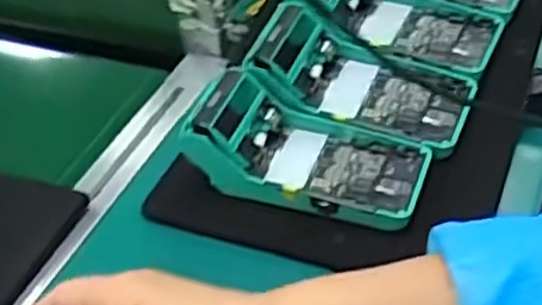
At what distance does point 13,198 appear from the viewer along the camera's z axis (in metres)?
0.627

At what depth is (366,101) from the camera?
581 millimetres

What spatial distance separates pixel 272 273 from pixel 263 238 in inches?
1.00

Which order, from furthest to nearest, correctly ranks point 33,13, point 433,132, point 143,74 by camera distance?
point 33,13, point 143,74, point 433,132

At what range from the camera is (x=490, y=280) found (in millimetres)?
363

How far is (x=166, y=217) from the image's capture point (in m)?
0.552

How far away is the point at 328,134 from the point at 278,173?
2.31 inches

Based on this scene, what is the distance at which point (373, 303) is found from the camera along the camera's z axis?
15.36 inches

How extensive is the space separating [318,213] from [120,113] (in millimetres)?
310

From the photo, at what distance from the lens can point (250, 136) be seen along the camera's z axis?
0.547 meters

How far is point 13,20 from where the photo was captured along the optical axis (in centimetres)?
83.6

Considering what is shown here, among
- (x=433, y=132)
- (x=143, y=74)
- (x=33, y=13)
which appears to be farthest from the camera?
(x=33, y=13)

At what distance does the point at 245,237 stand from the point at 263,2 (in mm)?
242

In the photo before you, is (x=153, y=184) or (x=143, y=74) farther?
(x=143, y=74)

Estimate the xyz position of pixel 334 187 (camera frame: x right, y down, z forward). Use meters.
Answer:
(0.045, 0.025, 0.529)

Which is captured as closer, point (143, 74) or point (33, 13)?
point (143, 74)

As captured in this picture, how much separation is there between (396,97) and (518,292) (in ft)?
0.794

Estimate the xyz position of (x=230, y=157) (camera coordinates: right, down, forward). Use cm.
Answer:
(-2.8, 0.4, 52.6)

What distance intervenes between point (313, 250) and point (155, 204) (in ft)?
0.404

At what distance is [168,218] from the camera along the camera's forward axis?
21.70 inches

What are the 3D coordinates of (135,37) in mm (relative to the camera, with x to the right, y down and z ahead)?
(-142, -121, 794)

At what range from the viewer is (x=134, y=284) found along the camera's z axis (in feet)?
1.342
